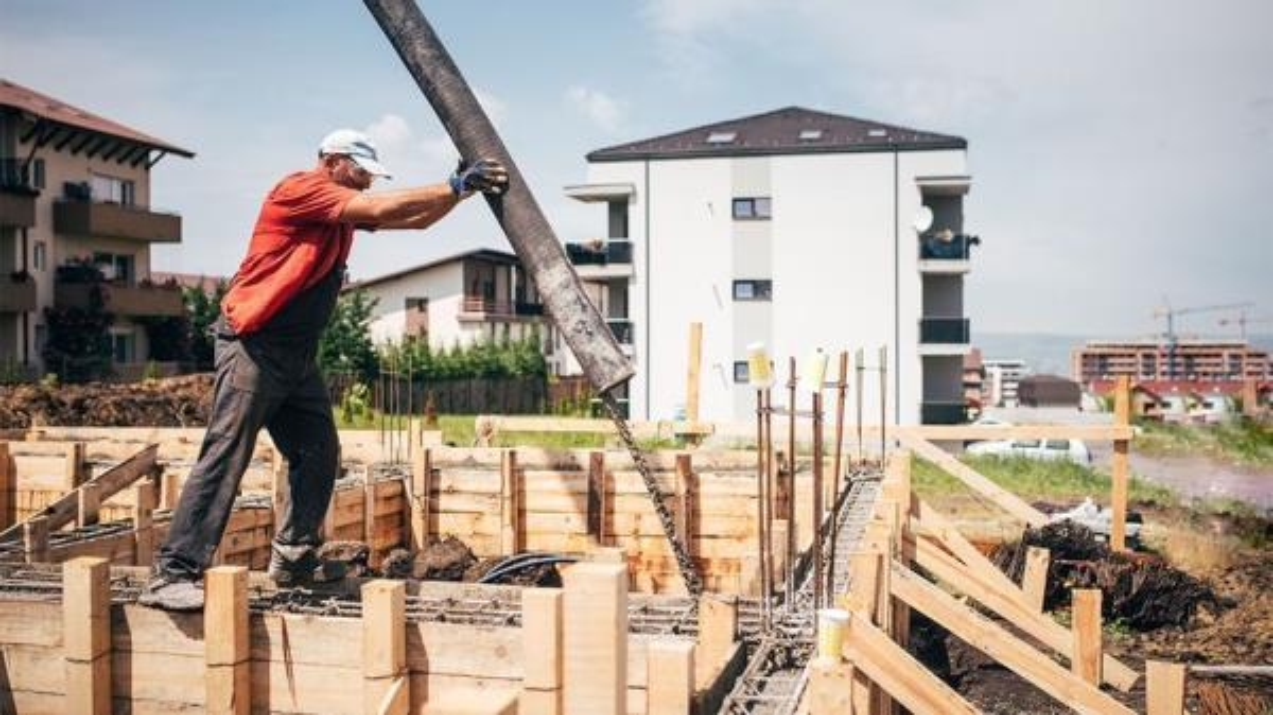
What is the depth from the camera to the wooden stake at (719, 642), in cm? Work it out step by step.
Opposite edges: (717, 594), (709, 688)
True span across the line of sight ~ 37.3 cm
Span in pixels = sqrt((717 - 709)**2 + (688 - 594)**2) = 94 px
Focal length ~ 1200 px
Depth = focal length * true span / span in pixels = 1200 * 37.3 / 94 = 476.2 cm
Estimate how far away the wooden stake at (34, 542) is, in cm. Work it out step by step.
Opposite edges: (37, 516), (37, 562)
True span across the line of sight ~ 27.0 cm
Span in pixels = 562 - 516 = 46 px
Depth = focal length * true span / span in pixels = 1200 * 27.0 / 46 = 704.3 cm
